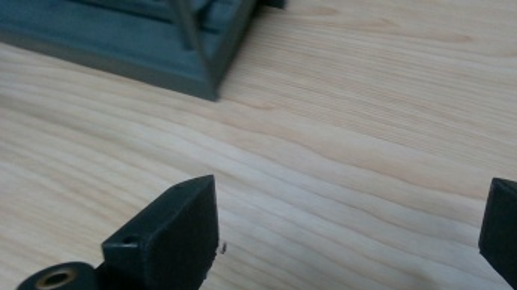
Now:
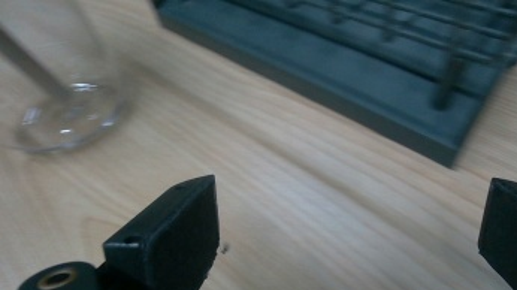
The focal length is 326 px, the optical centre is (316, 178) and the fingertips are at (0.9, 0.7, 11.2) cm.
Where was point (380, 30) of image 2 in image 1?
out of view
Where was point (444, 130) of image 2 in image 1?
[196, 67]
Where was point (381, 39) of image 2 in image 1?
out of view
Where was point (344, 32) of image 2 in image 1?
out of view
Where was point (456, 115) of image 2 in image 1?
[206, 52]
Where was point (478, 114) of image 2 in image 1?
[239, 49]
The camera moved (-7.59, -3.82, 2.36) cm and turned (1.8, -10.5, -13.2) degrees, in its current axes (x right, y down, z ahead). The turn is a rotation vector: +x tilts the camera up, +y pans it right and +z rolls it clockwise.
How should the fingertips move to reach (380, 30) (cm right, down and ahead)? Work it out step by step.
In image 1: out of view, so can't triangulate
Depth by eye ≈ 18.0 cm
Right of the camera = (x − centre x) × depth / focal length = (380 − 316) × 18.0 / 326 = 3.5 cm
Down from the camera = (y − centre y) × depth / focal length = (30 − 178) × 18.0 / 326 = -8.2 cm
From the fingertips = (right, down, depth) − fingertips = (3.5, -8.2, 18.0) − (0.9, 0.7, 11.2) = (2.6, -8.9, 6.8) cm
Would closing now pinch that exact spot? no
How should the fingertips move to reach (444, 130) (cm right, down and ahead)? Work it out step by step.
In image 1: (196, 67)
Lens distortion: small
Corrected for the turn = (196, 67) rotated by (-1.8, 10.5, 13.2) degrees = (286, 66)
Shift in x = 286 − 444 = -158 px
Pixels from centre = 286 − 316 = -30 px
Depth = (focal length × move right − pixels from centre × move ahead) / shift = (326 × (-7.59) − (-30) × 2.36) / (-158) = (-2474.34 − (-70.8)) / (-158) = -2403.54 / (-158) = 15.2 cm
Right of the camera = (x − centre x) × depth / focal length = (444 − 316) × 15.2 / 326 = 6.0 cm
Down from the camera = (y − centre y) × depth / focal length = (130 − 178) × 15.2 / 326 = -2.2 cm
From the fingertips = (right, down, depth) − fingertips = (6.0, -2.2, 15.2) − (0.9, 0.7, 11.2) = (5.1, -2.9, 4.0) cm
Would closing now pinch that exact spot? no
